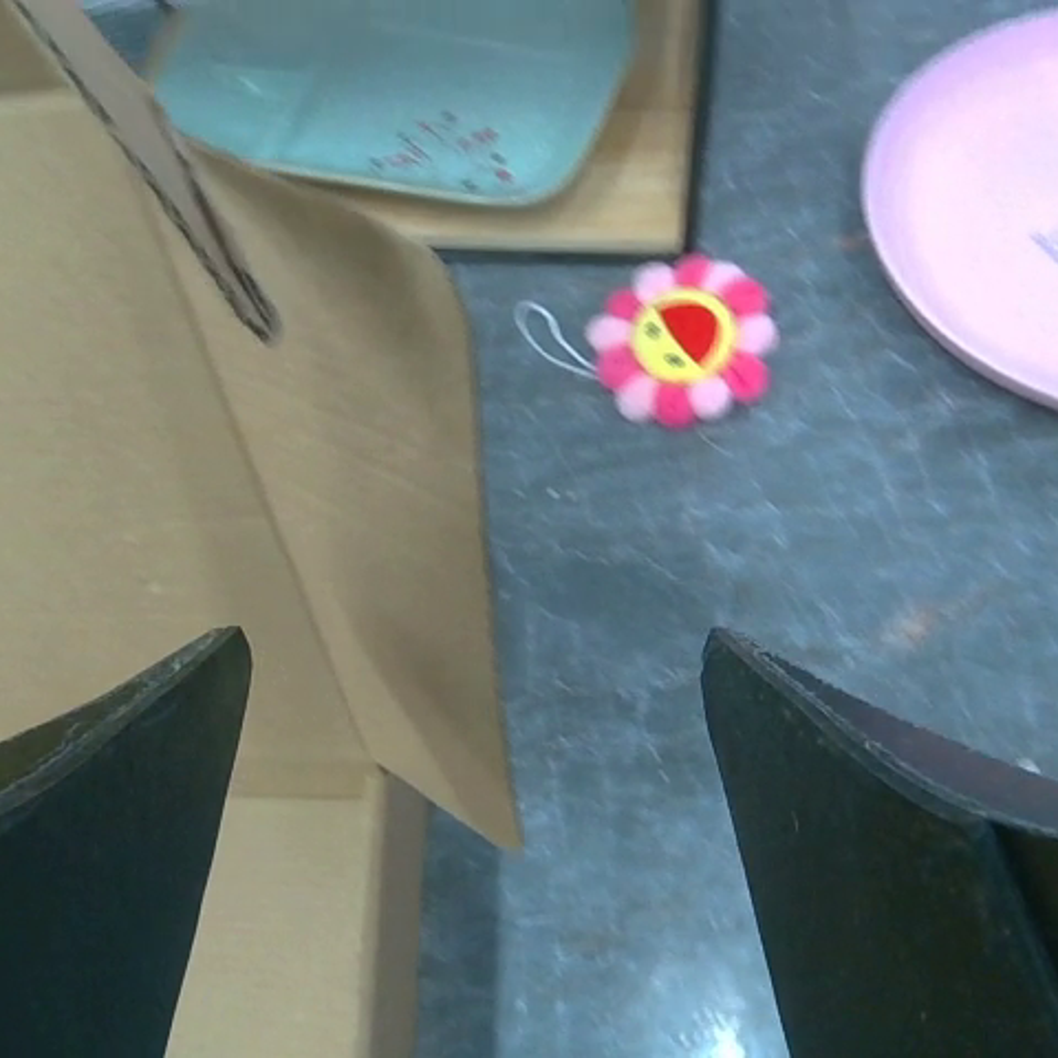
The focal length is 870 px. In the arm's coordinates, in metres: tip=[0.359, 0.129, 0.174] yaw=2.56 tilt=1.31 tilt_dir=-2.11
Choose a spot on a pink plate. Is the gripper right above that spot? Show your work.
Pink plate: pixel (1030, 164)
Going straight down, the gripper lands at: (548, 791)
Gap right in the image ≈ 0.210 m
Gap up in the image ≈ 0.241 m
Image right, in the arm's axes = (cos(yaw), sin(yaw)) = (cos(2.56), sin(2.56)) = (-0.836, 0.549)
Image up, in the arm's axes = (-sin(yaw), cos(yaw)) = (-0.549, -0.836)
Move = gap right · image right + gap up · image up = 0.210 · (-0.836, 0.549) + 0.241 · (-0.549, -0.836) = (-0.308, -0.086) m
Target = tip + move = (0.359, 0.129) + (-0.308, -0.086) = (0.051, 0.043) m
Distance to move = √((-0.308)² + (-0.086)²) = 0.320 m
Lined up (within 0.02 m)? 0.320 ≥ 0.02, so no
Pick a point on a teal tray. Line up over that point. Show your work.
Teal tray: pixel (457, 100)
Going straight down, the gripper lands at: (548, 791)
Gap right in the image ≈ -0.026 m
Gap up in the image ≈ 0.299 m
Image right, in the arm's axes = (cos(yaw), sin(yaw)) = (cos(2.56), sin(2.56)) = (-0.836, 0.549)
Image up, in the arm's axes = (-sin(yaw), cos(yaw)) = (-0.549, -0.836)
Move = gap right · image right + gap up · image up = -0.026 · (-0.836, 0.549) + 0.299 · (-0.549, -0.836) = (-0.142, -0.264) m
Target = tip + move = (0.359, 0.129) + (-0.142, -0.264) = (0.217, -0.135) m
Distance to move = √((-0.142)² + (-0.264)²) = 0.300 m
Lined up before moving (within 0.02 m)? 0.300 ≥ 0.02, so no
